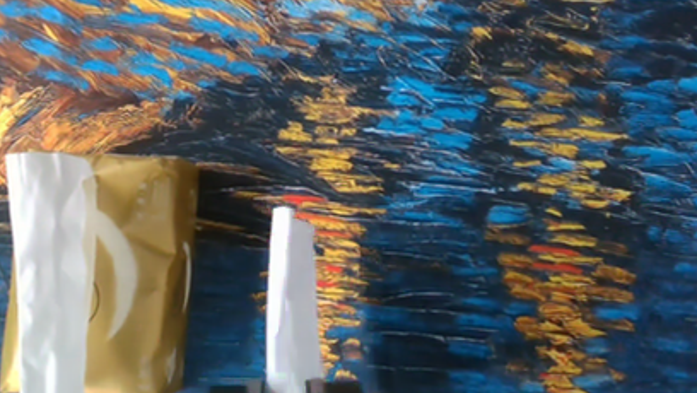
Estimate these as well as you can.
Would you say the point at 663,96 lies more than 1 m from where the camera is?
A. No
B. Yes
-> A. No
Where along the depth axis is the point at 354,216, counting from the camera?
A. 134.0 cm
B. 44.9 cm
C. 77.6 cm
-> B. 44.9 cm
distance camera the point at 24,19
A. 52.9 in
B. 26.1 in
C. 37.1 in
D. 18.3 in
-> D. 18.3 in
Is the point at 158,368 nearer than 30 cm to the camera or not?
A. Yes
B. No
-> B. No
